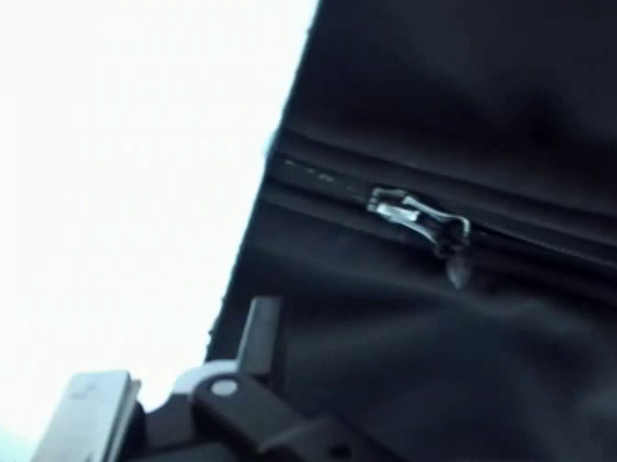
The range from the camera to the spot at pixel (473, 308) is 7.8 inches.
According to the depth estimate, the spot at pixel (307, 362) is 8.5 inches from the camera.
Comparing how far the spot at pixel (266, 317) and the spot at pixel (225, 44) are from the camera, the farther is the spot at pixel (225, 44).
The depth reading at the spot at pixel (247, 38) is 7.0 inches.
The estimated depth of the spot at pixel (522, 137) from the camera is 7.0 inches.
